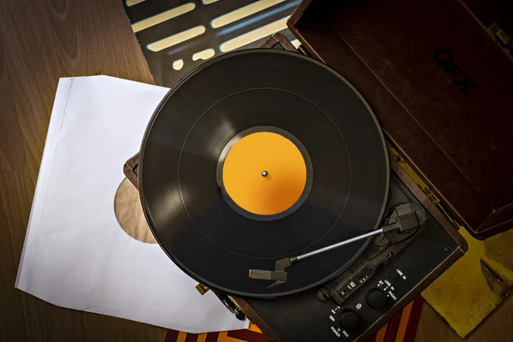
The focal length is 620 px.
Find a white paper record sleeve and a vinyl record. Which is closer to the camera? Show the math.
White paper record sleeve: pixel (90, 222), depth ≈ 89.7 cm
Vinyl record: pixel (262, 132), depth ≈ 74.3 cm
Depths: 74.3 < 89.7
Closer to the camera: vinyl record
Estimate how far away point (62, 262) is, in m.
0.895
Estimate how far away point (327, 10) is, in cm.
74.1
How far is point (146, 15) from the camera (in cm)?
90.9
